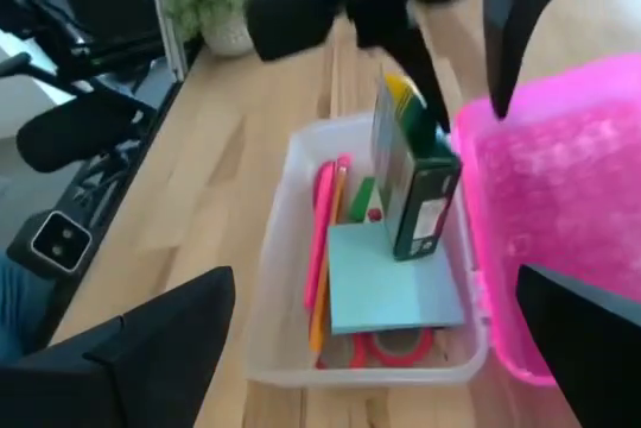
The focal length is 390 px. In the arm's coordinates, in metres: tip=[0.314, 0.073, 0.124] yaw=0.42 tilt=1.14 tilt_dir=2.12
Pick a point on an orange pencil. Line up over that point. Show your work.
Orange pencil: at (343, 162)
Spot straight below the gripper: (431, 418)
Offset right in the image ~ -0.042 m
Offset up in the image ~ 0.204 m
Image right, in the arm's axes = (cos(yaw), sin(yaw)) = (cos(0.42), sin(0.42)) = (0.913, 0.408)
Image up, in the arm's axes = (-sin(yaw), cos(yaw)) = (-0.408, 0.913)
Move = offset right * image right + offset up * image up = -0.042 * (0.913, 0.408) + 0.204 * (-0.408, 0.913) = (-0.122, 0.169) m
New position = tip + move = (0.314, 0.073) + (-0.122, 0.169) = (0.192, 0.242) m
Length of the move = sqrt((-0.122)**2 + 0.169**2) = 0.208 m
Lined up before the move (within 0.02 m)? 0.208 >= 0.02, so no
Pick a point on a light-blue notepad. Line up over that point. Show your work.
Light-blue notepad: at (391, 295)
Spot straight below the gripper: (431, 418)
Offset right in the image ~ -0.012 m
Offset up in the image ~ 0.062 m
Image right, in the arm's axes = (cos(yaw), sin(yaw)) = (cos(0.42), sin(0.42)) = (0.913, 0.408)
Image up, in the arm's axes = (-sin(yaw), cos(yaw)) = (-0.408, 0.913)
Move = offset right * image right + offset up * image up = -0.012 * (0.913, 0.408) + 0.062 * (-0.408, 0.913) = (-0.036, 0.052) m
New position = tip + move = (0.314, 0.073) + (-0.036, 0.052) = (0.278, 0.125) m
Length of the move = sqrt((-0.036)**2 + 0.052**2) = 0.063 m
Lined up before the move (within 0.02 m)? 0.063 >= 0.02, so no
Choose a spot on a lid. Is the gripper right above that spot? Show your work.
Lid: at (589, 184)
Spot straight below the gripper: (431, 418)
Offset right in the image ~ 0.128 m
Offset up in the image ~ 0.132 m
Image right, in the arm's axes = (cos(yaw), sin(yaw)) = (cos(0.42), sin(0.42)) = (0.913, 0.408)
Image up, in the arm's axes = (-sin(yaw), cos(yaw)) = (-0.408, 0.913)
Move = offset right * image right + offset up * image up = 0.128 * (0.913, 0.408) + 0.132 * (-0.408, 0.913) = (0.063, 0.173) m
New position = tip + move = (0.314, 0.073) + (0.063, 0.173) = (0.377, 0.246) m
Length of the move = sqrt(0.063**2 + 0.173**2) = 0.184 m
Lined up (within 0.02 m)? 0.184 >= 0.02, so no
